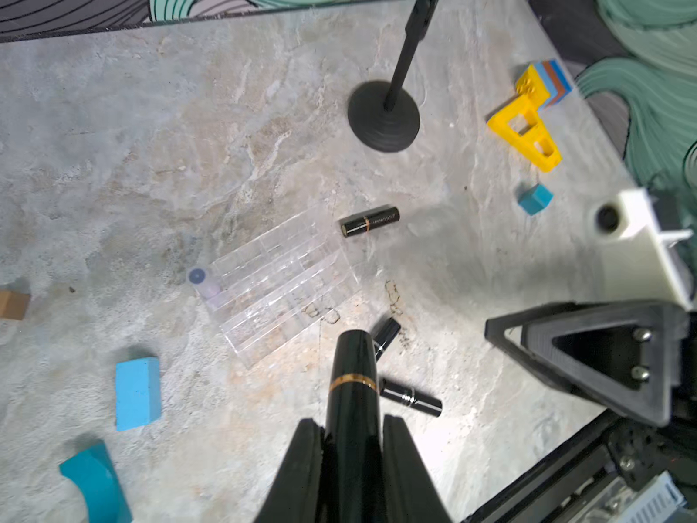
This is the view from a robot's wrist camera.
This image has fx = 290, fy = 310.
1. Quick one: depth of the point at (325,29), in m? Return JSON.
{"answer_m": 0.478}
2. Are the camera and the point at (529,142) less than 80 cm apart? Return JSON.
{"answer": true}
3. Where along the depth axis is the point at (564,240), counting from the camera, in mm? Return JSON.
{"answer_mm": 467}
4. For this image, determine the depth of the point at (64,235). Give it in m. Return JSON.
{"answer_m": 0.324}
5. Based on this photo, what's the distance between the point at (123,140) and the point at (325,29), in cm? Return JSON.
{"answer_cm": 33.7}
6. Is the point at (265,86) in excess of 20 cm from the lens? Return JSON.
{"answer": true}
